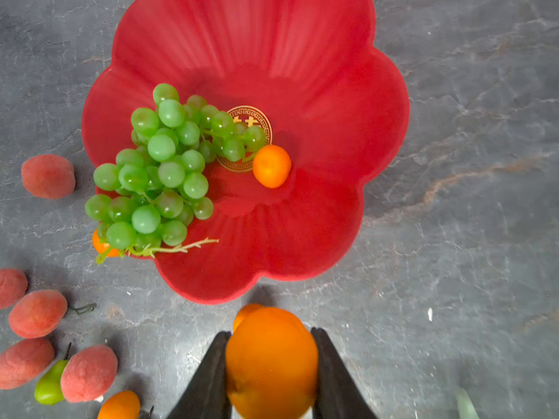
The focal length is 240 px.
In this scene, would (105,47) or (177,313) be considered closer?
(177,313)

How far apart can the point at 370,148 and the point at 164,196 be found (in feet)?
0.487

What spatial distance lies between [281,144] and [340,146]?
0.185ft

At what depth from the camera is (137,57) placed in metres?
0.202

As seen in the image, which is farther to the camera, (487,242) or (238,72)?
(238,72)

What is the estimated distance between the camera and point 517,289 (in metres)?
0.179

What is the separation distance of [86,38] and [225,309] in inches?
13.16

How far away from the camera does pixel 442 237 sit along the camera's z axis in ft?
0.621

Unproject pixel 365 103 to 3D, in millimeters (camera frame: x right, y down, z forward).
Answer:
(60, -70, 170)

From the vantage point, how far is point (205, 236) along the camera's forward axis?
0.668 feet

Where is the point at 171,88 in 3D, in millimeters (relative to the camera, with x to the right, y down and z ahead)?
(-84, -88, 177)

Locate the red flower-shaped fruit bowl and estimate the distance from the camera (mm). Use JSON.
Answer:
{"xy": [304, 72], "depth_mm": 207}

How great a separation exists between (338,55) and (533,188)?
171mm

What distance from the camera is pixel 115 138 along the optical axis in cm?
20.4

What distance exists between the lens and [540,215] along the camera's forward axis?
0.588ft

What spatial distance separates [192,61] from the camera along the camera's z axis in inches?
8.72

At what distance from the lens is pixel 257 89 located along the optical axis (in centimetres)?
22.3

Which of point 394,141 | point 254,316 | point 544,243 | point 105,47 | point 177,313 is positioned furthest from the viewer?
point 105,47
